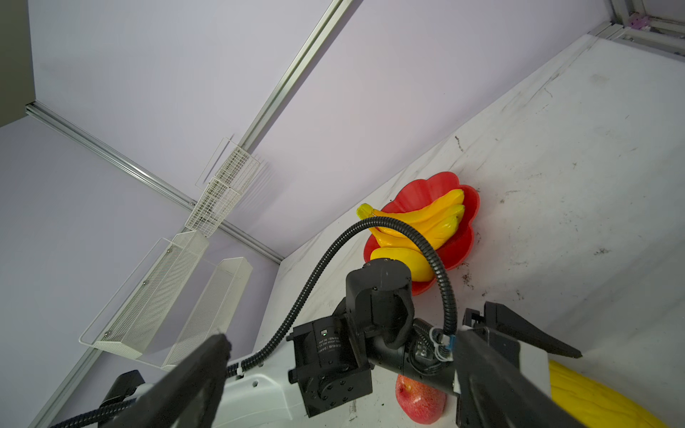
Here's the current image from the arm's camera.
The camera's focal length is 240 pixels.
Compared with the jaws, the small red apple is off to the right.
